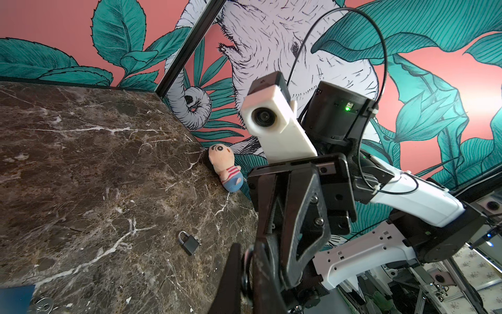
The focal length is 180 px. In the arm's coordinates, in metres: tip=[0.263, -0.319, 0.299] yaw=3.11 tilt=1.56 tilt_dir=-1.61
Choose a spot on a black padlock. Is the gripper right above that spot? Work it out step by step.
Black padlock: pixel (190, 243)
Going straight down, the gripper lands at: (244, 253)
Error right in the picture ≈ 0.082 m (as if seen from straight overhead; perspective puts the point's pixel left of the landing spot)
Error up in the picture ≈ 0.200 m
Picture right, in the arm's axes = (cos(yaw), sin(yaw)) = (cos(3.11), sin(3.11)) = (-1.000, 0.032)
Picture up, in the arm's axes = (-sin(yaw), cos(yaw)) = (-0.032, -1.000)
Move = error right × picture right + error up × picture up = 0.082 × (-1.000, 0.032) + 0.200 × (-0.032, -1.000) = (-0.088, -0.197) m
New position = tip + move = (0.263, -0.319) + (-0.088, -0.197) = (0.175, -0.516) m
Distance to move = √((-0.088)² + (-0.197)²) = 0.216 m
Lined up (within 0.02 m)? 0.216 ≥ 0.02, so no
